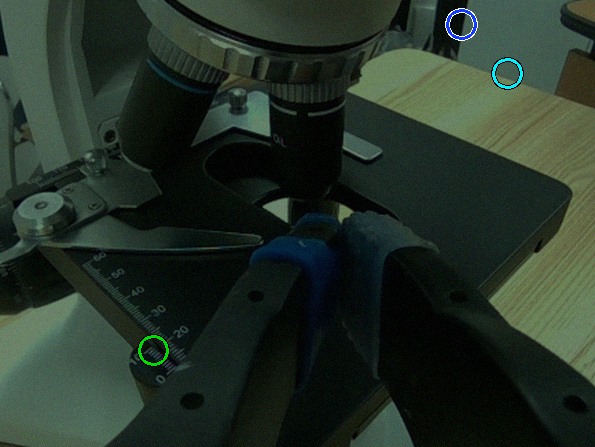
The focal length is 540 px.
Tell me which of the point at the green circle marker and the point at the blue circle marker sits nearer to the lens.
It's the point at the green circle marker.

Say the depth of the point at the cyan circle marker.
Around 67.9 in.

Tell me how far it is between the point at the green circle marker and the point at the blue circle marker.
I get 69.2 in.

